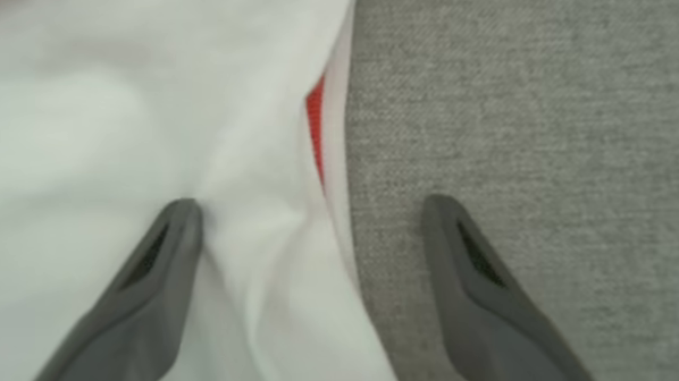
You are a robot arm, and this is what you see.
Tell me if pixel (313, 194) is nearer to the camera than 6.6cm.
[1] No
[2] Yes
[1]
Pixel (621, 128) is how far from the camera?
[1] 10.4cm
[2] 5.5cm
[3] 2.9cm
[1]
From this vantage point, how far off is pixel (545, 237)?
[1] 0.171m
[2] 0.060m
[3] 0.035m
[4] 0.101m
[4]
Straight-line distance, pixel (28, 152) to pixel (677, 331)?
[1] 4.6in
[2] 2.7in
[1]
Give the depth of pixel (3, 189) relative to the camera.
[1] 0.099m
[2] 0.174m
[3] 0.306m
[1]
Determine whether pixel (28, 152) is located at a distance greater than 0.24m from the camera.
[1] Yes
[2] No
[2]
